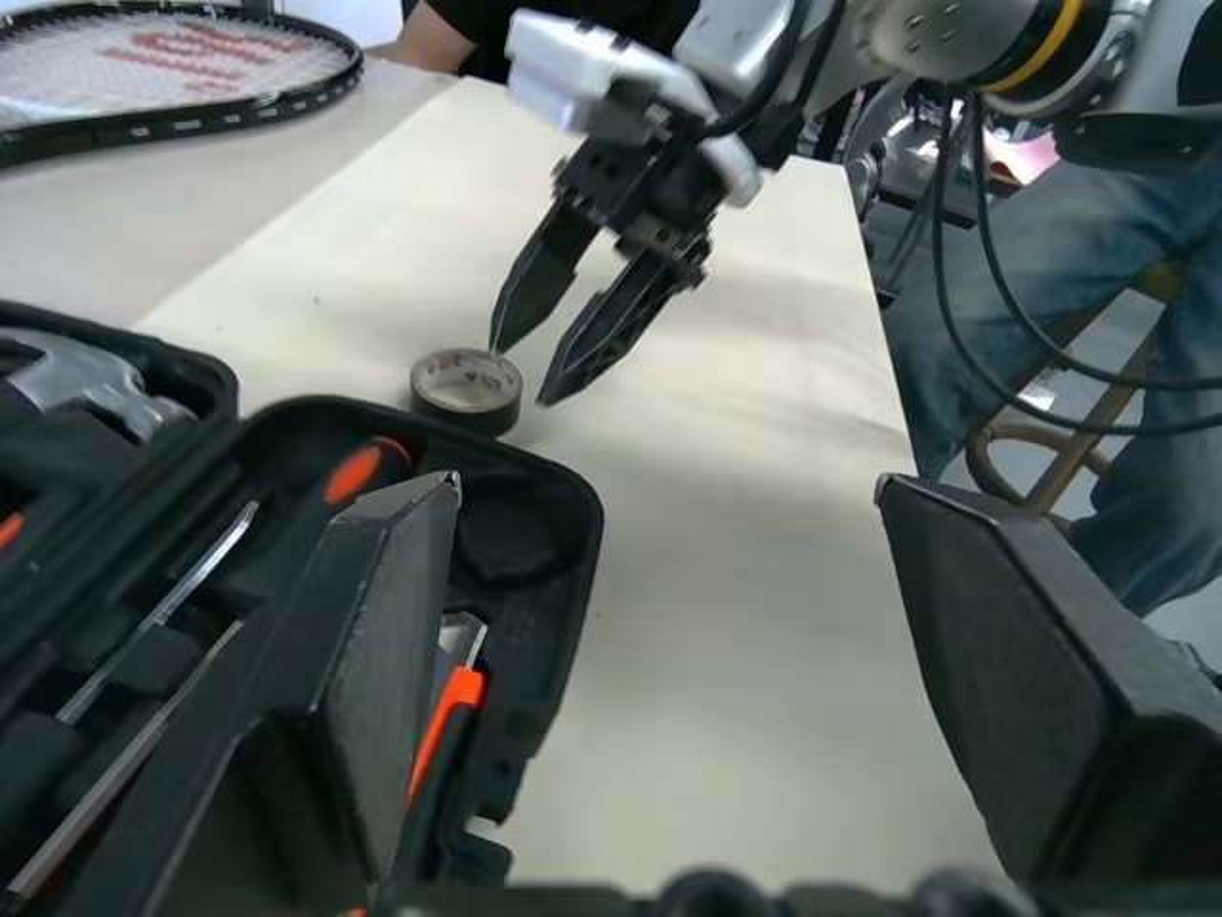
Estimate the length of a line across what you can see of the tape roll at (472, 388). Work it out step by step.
Real size ≈ 4.8 cm
Edge pixels: (412, 368), (521, 404)
Apparent size = √((521 − 412)² + (404 − 368)²) = 115 px
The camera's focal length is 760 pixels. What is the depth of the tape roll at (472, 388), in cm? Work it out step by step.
Depth = focal length × real size / apparent size = 760 × 4.8 / 115 = 31.7 cm
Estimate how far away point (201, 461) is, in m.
0.243
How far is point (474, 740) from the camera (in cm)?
20.6
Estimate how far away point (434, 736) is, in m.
0.206
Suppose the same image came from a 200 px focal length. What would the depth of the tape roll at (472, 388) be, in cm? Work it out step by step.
Depth = focal length × real size / apparent size = 200 × 4.8 / 115 = 8.3 cm
